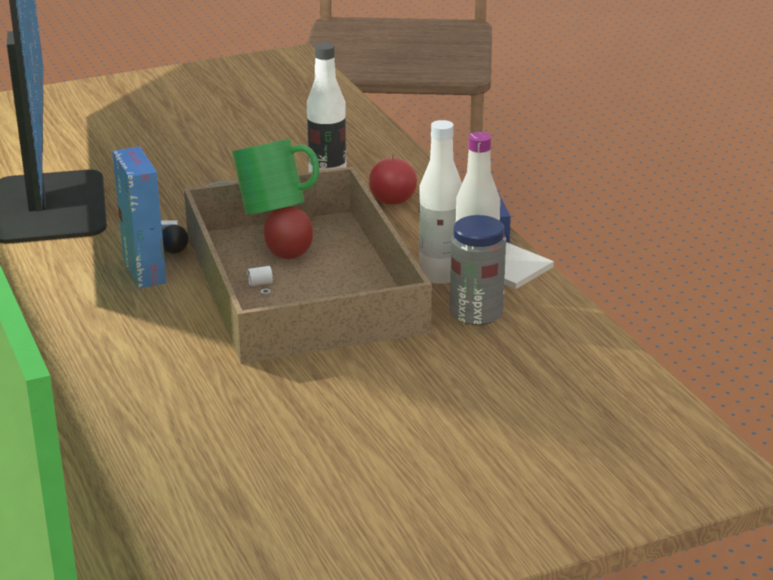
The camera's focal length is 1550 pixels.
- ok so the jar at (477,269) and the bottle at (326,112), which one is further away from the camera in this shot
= bottle
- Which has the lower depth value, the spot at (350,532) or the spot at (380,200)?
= spot at (350,532)
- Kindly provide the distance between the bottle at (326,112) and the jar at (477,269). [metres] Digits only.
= 0.5
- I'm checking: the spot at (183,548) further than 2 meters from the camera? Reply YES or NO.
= NO.
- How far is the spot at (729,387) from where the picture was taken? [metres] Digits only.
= 3.2
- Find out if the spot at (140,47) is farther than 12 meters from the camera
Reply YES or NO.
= NO.
